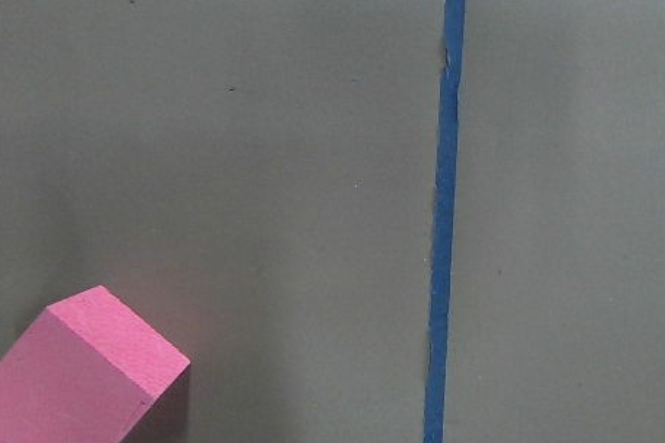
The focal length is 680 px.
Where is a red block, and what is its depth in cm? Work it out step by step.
Position in the image: (88, 369)
Edge pixels: (19, 340), (126, 433)
Span in the image = √((126 - 19)² + (433 - 340)²) = 142 px
Actual span ≈ 5.9 cm
Depth = focal length × actual span / span in the image = 680 × 5.9 / 142 = 28.3 cm
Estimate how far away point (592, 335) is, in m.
0.346
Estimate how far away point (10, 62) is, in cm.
33.4
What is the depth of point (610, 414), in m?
0.349
